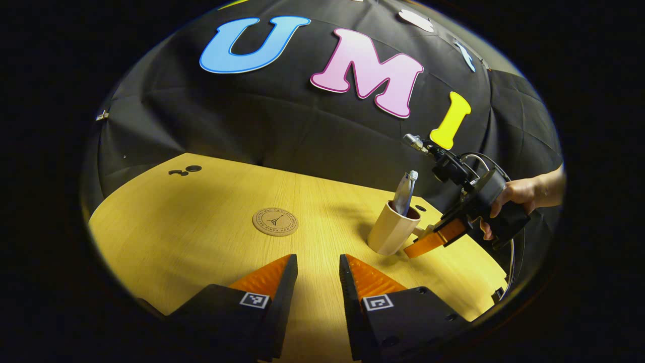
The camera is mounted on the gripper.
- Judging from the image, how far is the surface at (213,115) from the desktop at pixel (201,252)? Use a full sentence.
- The Euclidean distance from the surface at (213,115) to the desktop at pixel (201,252) measures 45.2 centimetres.
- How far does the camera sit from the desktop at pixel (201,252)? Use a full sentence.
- The camera depth at the desktop at pixel (201,252) is 16.7 centimetres.
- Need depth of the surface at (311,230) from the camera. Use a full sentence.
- In this image, the depth of the surface at (311,230) is roughly 30.6 centimetres.
